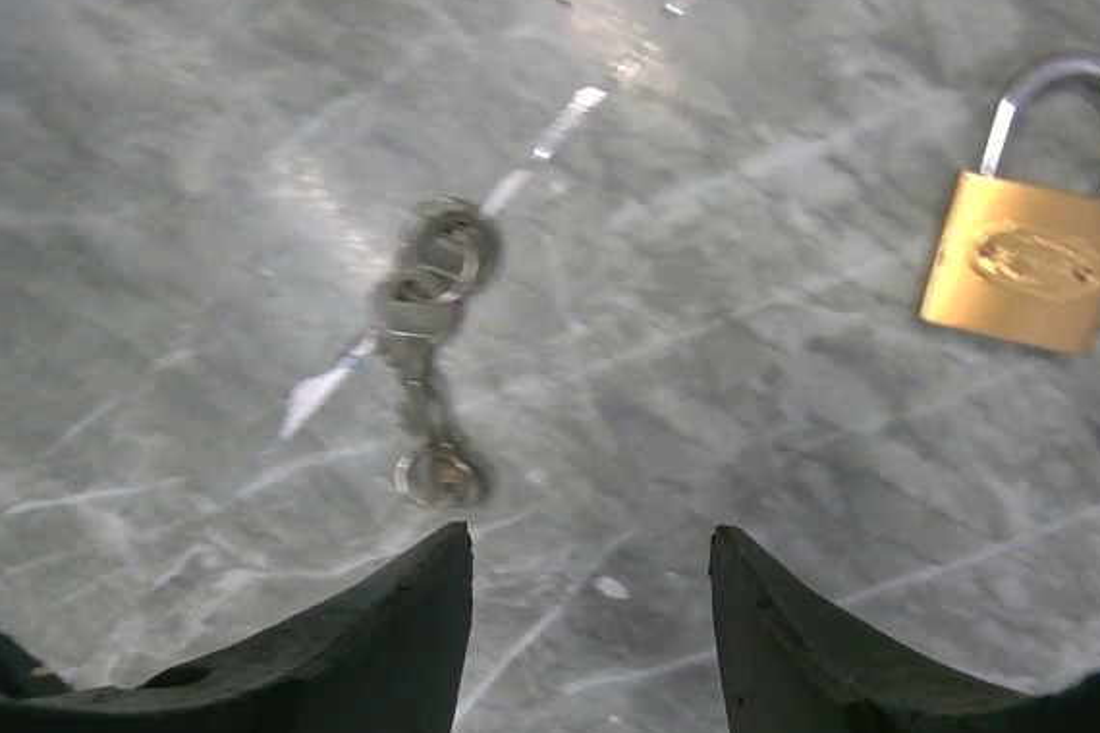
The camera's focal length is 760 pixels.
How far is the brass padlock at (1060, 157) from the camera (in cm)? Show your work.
True size ≈ 6.0 cm
Edges: (1005, 339), (1092, 55)
Size in the image = √((1092 - 1005)² + (339 - 55)²) = 297 px
Depth = focal length · true size / size in the image = 760 · 6.0 / 297 = 15.4 cm
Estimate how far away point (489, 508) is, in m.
0.19
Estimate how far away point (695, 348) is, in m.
0.17
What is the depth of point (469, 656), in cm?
20.0
